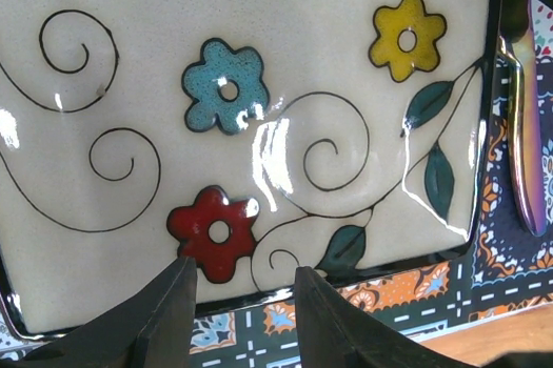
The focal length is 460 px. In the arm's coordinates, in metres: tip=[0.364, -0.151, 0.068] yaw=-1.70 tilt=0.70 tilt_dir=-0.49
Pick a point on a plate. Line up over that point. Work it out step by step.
Plate: pixel (216, 110)
Going straight down, the gripper lands at: (215, 236)
Offset right in the picture ~ 0.000 m
Offset up in the picture ~ 0.050 m
Picture right, in the arm's axes = (cos(yaw), sin(yaw)) = (cos(-1.70), sin(-1.70)) = (-0.129, -0.992)
Picture up, in the arm's axes = (-sin(yaw), cos(yaw)) = (0.992, -0.129)
Move = offset right * picture right + offset up * picture up = 0.000 * (-0.129, -0.992) + 0.050 * (0.992, -0.129) = (0.050, -0.006) m
New position = tip + move = (0.364, -0.151) + (0.050, -0.006) = (0.414, -0.157) m
Distance to move = sqrt(0.050**2 + (-0.006)**2) = 0.050 m
Lined up to begin with (within 0.02 m)? 0.050 >= 0.02, so no
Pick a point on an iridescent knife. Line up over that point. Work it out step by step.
Iridescent knife: pixel (517, 36)
Going straight down, the gripper lands at: (215, 236)
Offset right in the picture ~ 0.143 m
Offset up in the picture ~ 0.087 m
Picture right, in the arm's axes = (cos(yaw), sin(yaw)) = (cos(-1.70), sin(-1.70)) = (-0.129, -0.992)
Picture up, in the arm's axes = (-sin(yaw), cos(yaw)) = (0.992, -0.129)
Move = offset right * picture right + offset up * picture up = 0.143 * (-0.129, -0.992) + 0.087 * (0.992, -0.129) = (0.068, -0.153) m
New position = tip + move = (0.364, -0.151) + (0.068, -0.153) = (0.432, -0.304) m
Distance to move = sqrt(0.068**2 + (-0.153)**2) = 0.167 m
Lined up to begin with (within 0.02 m)? 0.167 >= 0.02, so no
